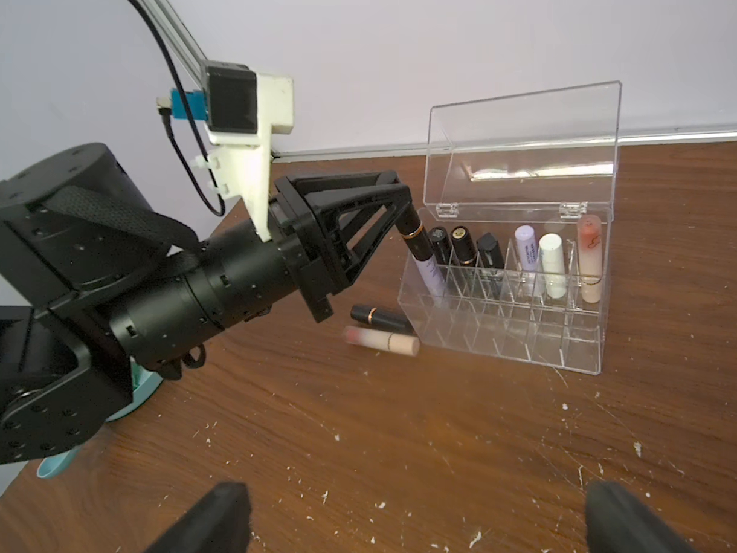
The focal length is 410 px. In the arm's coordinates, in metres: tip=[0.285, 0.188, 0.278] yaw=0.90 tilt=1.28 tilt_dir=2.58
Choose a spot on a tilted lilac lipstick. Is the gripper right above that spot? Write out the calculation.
Tilted lilac lipstick: at (429, 272)
Spot straight below the gripper: below the picture
Gap right in the picture: about -0.036 m
Gap up in the picture: about 0.259 m
Picture right, in the arm's axes = (cos(yaw), sin(yaw)) = (cos(0.90), sin(0.90)) = (0.622, 0.783)
Picture up, in the arm's axes = (-sin(yaw), cos(yaw)) = (-0.783, 0.622)
Move = gap right * picture right + gap up * picture up = -0.036 * (0.622, 0.783) + 0.259 * (-0.783, 0.622) = (-0.225, 0.133) m
Target = tip + move = (0.285, 0.188) + (-0.225, 0.133) = (0.060, 0.321) m
Length of the move = sqrt((-0.225)^2 + 0.133^2) = 0.261 m
Lined up (within 0.02 m)? 0.261 >= 0.02, so no
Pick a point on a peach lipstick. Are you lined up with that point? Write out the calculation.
Peach lipstick: at (380, 341)
Spot straight below the gripper: below the picture
Gap right in the picture: about -0.111 m
Gap up in the picture: about 0.240 m
Picture right, in the arm's axes = (cos(yaw), sin(yaw)) = (cos(0.90), sin(0.90)) = (0.622, 0.783)
Picture up, in the arm's axes = (-sin(yaw), cos(yaw)) = (-0.783, 0.622)
Move = gap right * picture right + gap up * picture up = -0.111 * (0.622, 0.783) + 0.240 * (-0.783, 0.622) = (-0.257, 0.062) m
Target = tip + move = (0.285, 0.188) + (-0.257, 0.062) = (0.028, 0.250) m
Length of the move = sqrt((-0.257)^2 + 0.062^2) = 0.264 m
Lined up (within 0.02 m)? 0.264 >= 0.02, so no
